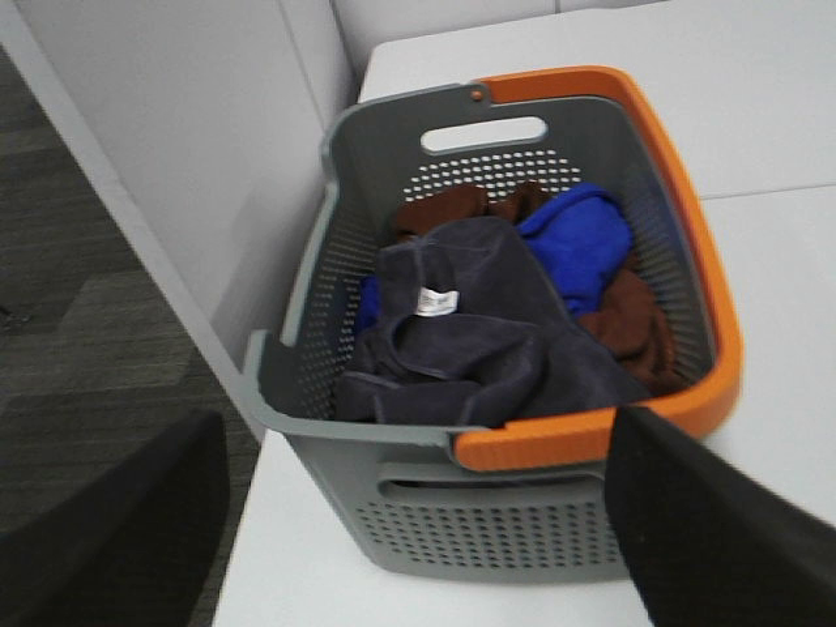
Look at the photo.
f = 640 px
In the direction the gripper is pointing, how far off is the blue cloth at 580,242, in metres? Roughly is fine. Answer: 0.41 m.
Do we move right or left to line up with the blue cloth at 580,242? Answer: Right.
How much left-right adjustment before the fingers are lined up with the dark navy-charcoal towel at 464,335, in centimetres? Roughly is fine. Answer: Right: 4 cm.
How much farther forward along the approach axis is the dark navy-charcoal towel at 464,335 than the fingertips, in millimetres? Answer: 306 mm.
